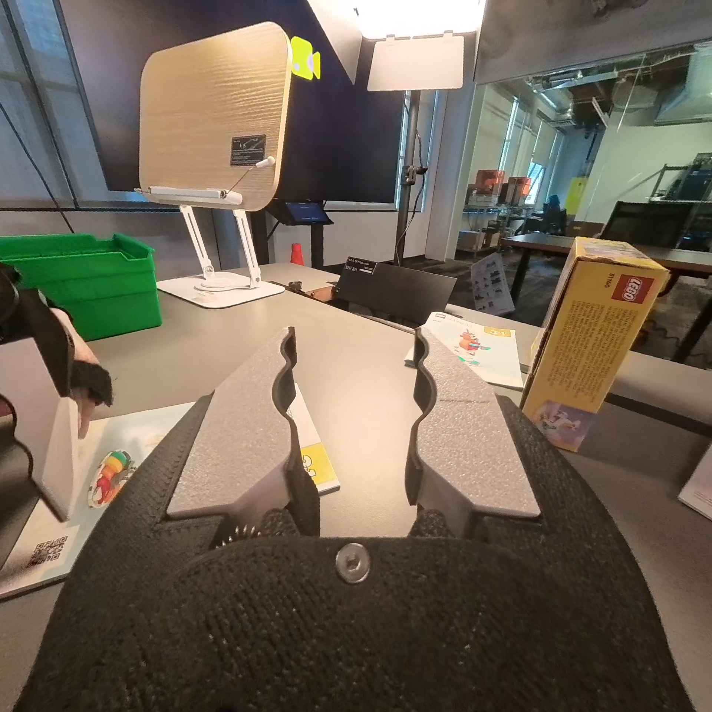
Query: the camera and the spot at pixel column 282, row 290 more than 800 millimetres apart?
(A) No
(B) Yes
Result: (A)
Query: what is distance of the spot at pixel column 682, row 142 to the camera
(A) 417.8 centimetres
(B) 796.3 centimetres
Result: (A)
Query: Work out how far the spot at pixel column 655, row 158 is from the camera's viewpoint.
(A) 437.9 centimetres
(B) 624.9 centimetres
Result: (A)
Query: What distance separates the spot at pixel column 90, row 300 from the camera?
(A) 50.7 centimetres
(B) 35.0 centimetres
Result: (B)
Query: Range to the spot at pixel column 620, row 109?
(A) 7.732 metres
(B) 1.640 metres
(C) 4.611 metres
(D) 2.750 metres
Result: (C)
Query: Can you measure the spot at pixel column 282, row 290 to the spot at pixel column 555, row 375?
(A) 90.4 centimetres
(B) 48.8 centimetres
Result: (B)
